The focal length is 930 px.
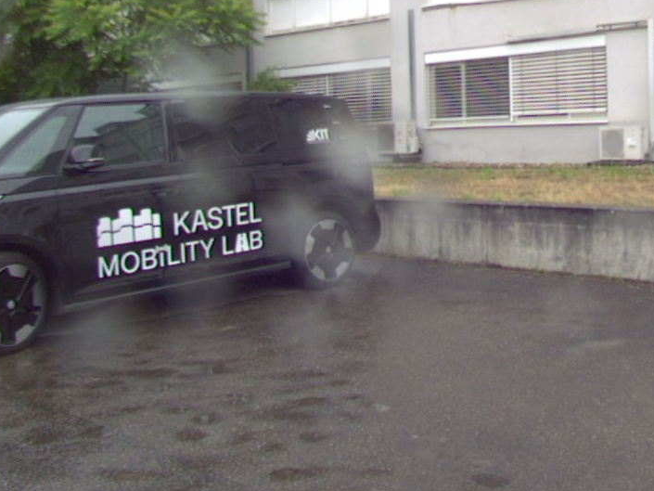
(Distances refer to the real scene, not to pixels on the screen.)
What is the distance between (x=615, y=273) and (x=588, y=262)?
339 mm

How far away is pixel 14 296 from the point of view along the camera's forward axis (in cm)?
713

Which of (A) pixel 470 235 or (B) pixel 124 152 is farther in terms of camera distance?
(A) pixel 470 235

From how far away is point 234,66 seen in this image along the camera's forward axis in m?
22.7

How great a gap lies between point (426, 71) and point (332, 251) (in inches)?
373

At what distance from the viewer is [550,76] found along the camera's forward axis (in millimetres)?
15429

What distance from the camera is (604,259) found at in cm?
848

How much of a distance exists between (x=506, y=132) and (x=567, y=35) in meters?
2.13

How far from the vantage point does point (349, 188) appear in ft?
30.3

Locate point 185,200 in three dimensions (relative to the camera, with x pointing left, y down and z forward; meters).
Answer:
(1.14, -0.37, 8.02)

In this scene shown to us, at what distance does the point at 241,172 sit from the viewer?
27.2ft

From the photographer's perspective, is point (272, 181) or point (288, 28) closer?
point (272, 181)

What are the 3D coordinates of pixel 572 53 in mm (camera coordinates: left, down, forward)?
(-4112, -3126, 15015)

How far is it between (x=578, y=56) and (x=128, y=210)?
31.6 feet

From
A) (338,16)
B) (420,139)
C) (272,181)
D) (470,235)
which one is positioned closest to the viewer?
(272,181)

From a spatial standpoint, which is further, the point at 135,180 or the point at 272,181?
the point at 272,181

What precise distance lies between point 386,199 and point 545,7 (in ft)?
20.5

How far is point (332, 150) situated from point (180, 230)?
5.84 ft

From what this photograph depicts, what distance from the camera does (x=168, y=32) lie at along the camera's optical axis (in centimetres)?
1760

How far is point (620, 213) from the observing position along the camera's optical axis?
828 centimetres

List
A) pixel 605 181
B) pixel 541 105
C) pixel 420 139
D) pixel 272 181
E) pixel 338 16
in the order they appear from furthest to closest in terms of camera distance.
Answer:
pixel 338 16 → pixel 420 139 → pixel 541 105 → pixel 605 181 → pixel 272 181

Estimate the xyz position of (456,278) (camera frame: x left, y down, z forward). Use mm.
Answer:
(-1306, 334, 9331)

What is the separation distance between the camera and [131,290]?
26.0 ft
